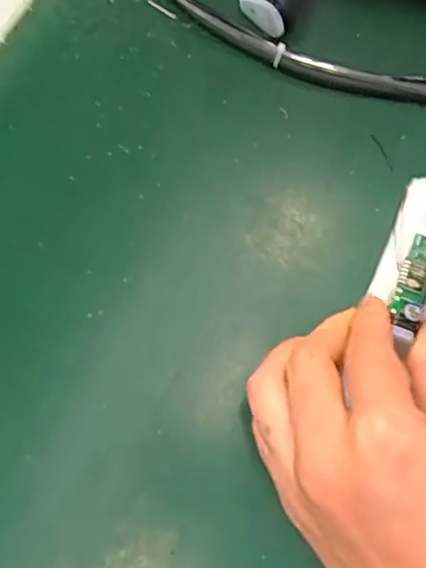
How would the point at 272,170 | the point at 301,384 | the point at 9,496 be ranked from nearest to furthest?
the point at 301,384 → the point at 9,496 → the point at 272,170

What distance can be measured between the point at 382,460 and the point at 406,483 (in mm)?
10

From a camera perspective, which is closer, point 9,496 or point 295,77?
point 9,496

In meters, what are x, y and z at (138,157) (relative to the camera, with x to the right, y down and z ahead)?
(-0.041, -0.071, 0.336)

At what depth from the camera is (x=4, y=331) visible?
11.74 inches

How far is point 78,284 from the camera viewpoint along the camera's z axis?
0.31 metres

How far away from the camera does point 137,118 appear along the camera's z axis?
344 mm

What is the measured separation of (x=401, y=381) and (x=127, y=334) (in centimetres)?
13.4

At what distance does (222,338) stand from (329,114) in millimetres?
149

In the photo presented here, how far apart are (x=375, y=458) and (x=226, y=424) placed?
0.09 meters

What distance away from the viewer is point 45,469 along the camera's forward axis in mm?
278

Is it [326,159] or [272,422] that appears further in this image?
[326,159]

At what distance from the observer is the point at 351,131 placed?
349mm

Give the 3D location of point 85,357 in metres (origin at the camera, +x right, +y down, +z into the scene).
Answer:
(-0.061, 0.034, 0.295)

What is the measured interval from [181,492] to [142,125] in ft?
0.64

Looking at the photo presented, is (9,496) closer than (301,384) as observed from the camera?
No

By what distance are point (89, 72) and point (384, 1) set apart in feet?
0.62

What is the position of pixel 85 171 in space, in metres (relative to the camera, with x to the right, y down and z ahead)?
(-0.070, -0.062, 0.332)

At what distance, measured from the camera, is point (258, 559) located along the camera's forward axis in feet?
0.89

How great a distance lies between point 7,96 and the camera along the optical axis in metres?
0.34

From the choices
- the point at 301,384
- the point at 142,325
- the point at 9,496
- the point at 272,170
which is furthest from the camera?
the point at 272,170

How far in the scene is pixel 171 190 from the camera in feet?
1.08

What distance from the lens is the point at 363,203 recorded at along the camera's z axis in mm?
334
